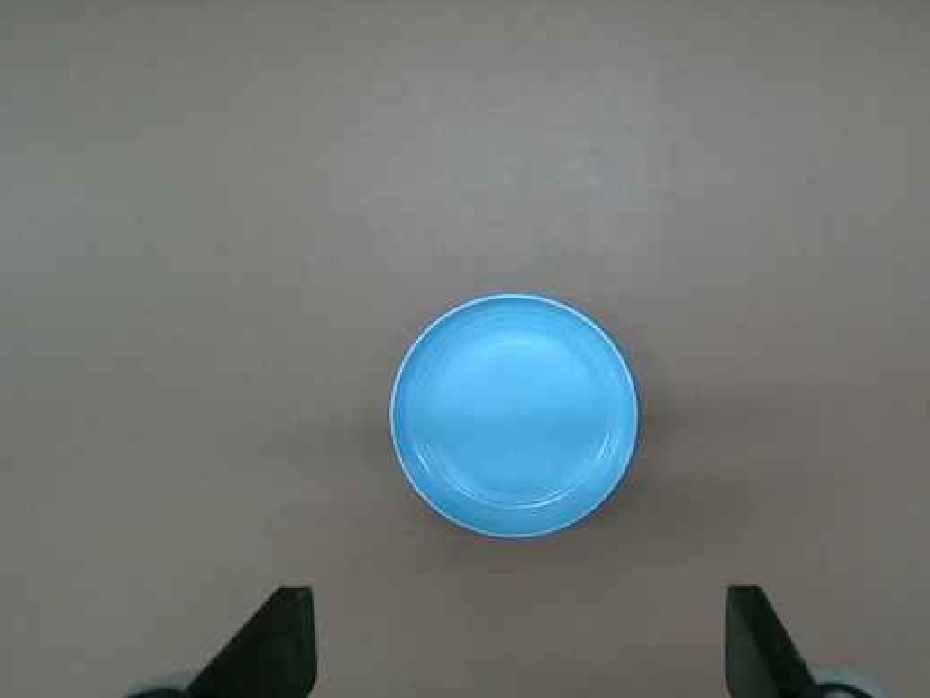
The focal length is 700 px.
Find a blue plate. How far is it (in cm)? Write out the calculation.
Location: (514, 395)
Edge pixels: (392, 415), (637, 415)
Apparent size = 637 - 392 = 245 px
True size ≈ 19.8 cm
Depth = focal length · true size / apparent size = 700 · 19.8 / 245 = 56.6 cm
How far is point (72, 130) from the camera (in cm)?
55.6
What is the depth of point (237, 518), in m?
0.589
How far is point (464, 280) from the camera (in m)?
0.573
